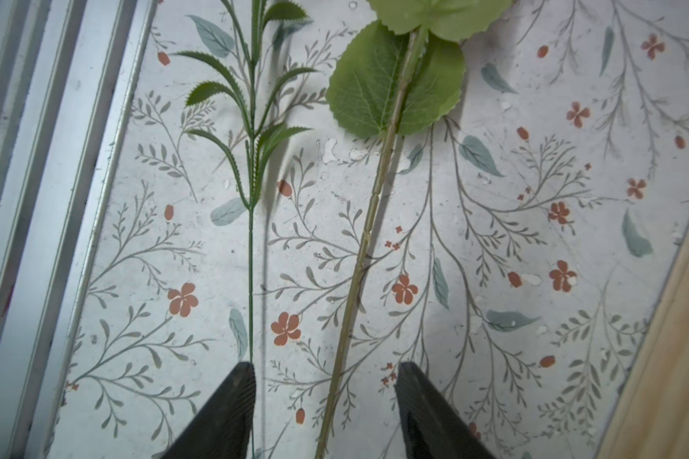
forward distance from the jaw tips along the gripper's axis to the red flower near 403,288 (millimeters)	66
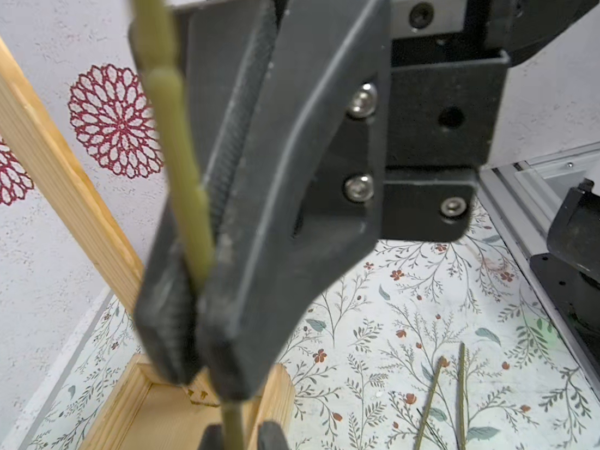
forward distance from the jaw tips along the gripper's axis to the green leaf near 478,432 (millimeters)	171
